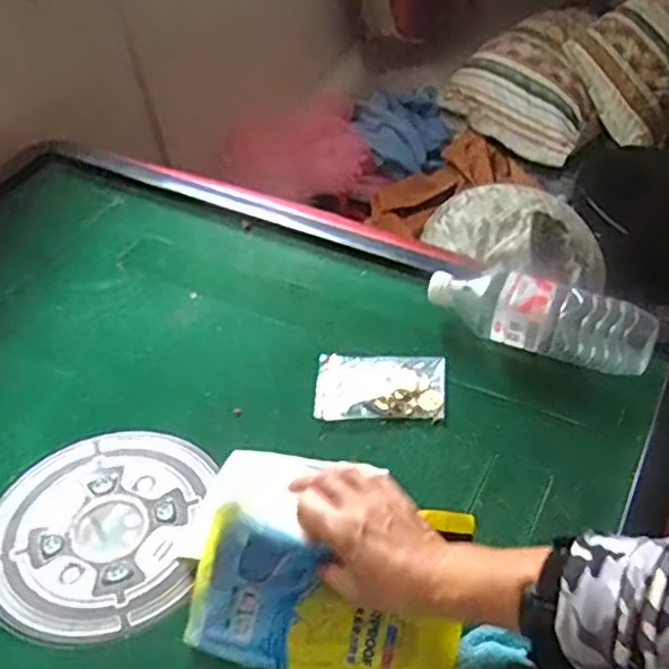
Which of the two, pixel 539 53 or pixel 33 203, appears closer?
pixel 33 203

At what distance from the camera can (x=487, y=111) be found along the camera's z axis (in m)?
1.57

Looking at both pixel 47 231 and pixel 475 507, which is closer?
pixel 475 507

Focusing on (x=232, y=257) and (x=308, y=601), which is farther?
(x=232, y=257)

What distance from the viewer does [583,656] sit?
0.38 m

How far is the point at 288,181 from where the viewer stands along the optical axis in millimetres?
1518

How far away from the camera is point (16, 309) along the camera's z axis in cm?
80.7

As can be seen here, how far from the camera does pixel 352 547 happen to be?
47.9cm

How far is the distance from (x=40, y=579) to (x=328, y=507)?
254 mm

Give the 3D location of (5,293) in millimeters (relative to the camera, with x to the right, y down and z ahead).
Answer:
(-320, -33, 822)

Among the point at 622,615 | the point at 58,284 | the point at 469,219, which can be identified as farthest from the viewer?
the point at 469,219

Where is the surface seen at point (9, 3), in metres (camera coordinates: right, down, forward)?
(-0.373, -0.385, 1.027)

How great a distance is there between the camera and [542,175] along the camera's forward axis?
1.53m

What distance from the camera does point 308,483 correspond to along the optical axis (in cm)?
53.3

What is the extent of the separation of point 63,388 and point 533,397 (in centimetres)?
43.7

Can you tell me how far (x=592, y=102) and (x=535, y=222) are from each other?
62.1 centimetres

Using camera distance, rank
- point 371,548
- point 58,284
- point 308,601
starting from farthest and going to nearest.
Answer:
point 58,284 > point 308,601 > point 371,548

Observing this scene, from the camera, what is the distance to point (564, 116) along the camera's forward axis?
150.8 cm

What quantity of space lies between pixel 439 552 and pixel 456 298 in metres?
0.32

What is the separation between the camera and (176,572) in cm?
59.0

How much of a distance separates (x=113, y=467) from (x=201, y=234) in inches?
12.46

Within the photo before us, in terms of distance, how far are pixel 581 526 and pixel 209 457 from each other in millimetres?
328

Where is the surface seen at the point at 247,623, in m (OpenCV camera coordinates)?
(-0.061, 0.212, 0.538)
